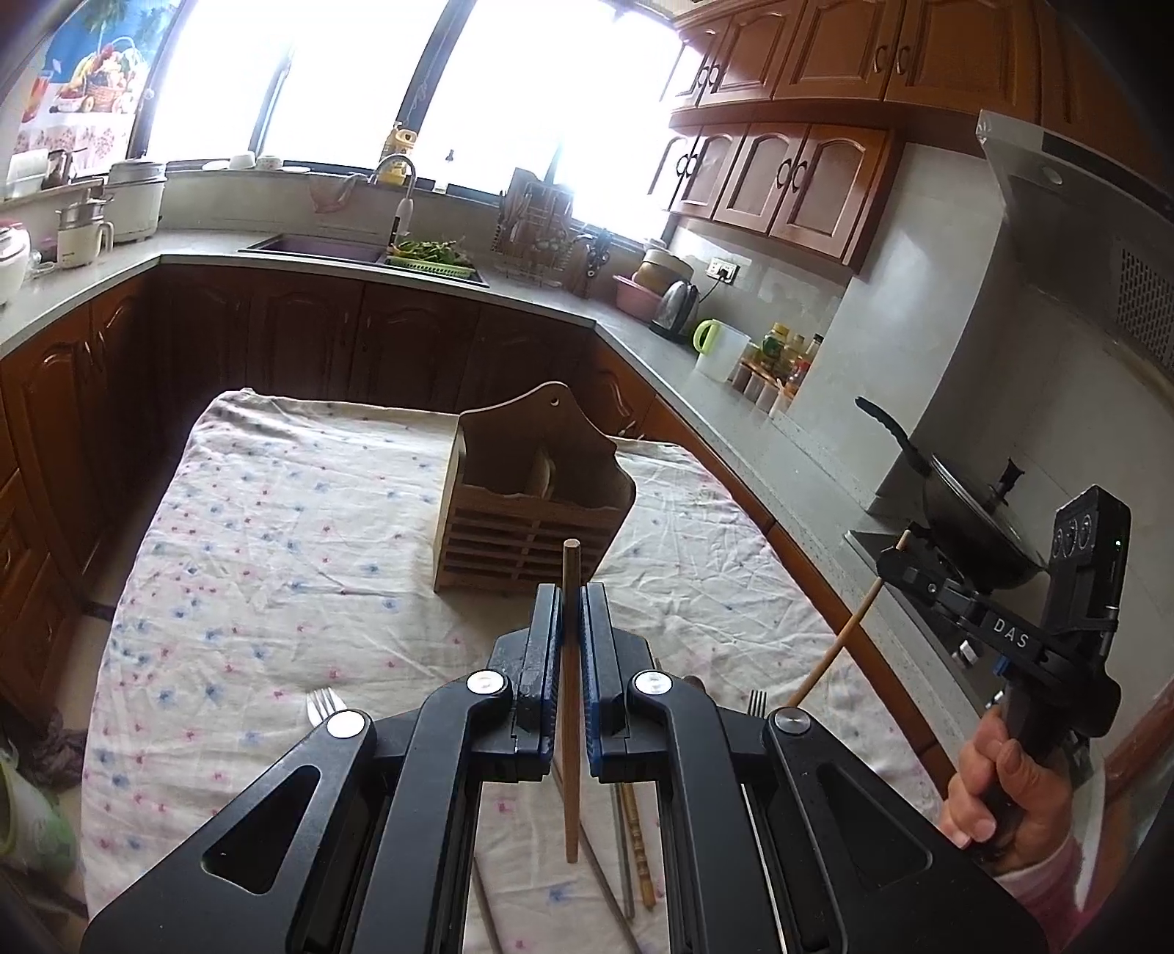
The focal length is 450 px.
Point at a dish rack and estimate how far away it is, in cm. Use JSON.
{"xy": [536, 235], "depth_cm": 149.4}
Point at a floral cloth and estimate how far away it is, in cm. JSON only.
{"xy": [294, 529], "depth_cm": 37.1}
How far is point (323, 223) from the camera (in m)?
1.346
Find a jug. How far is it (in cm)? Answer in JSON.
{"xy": [720, 346], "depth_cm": 121.2}
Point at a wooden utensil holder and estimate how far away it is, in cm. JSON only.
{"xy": [533, 500], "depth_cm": 34.6}
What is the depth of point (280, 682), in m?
0.251
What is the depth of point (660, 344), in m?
1.402
